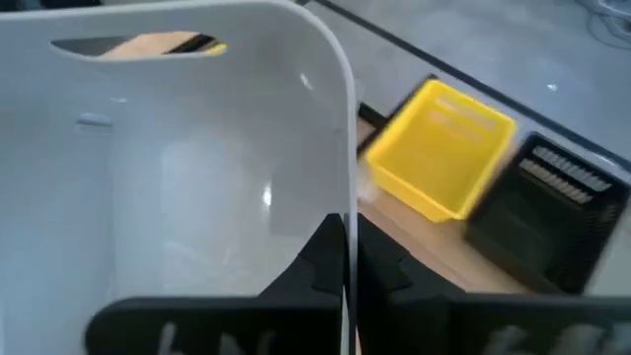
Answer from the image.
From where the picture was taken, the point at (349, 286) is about 8.5 cm away.
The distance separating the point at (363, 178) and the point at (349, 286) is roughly 31.3 cm.
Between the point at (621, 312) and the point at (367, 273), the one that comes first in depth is the point at (621, 312).
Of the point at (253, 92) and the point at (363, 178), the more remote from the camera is the point at (363, 178).
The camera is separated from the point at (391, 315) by 6.1 cm.
